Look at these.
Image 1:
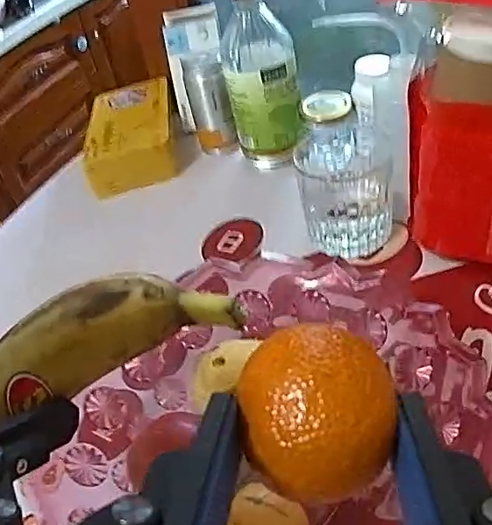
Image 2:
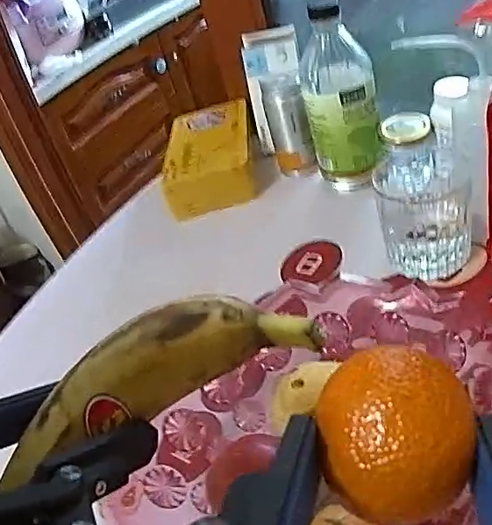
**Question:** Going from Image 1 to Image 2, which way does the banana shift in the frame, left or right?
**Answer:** Right.

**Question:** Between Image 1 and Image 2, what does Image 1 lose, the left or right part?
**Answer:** Left.

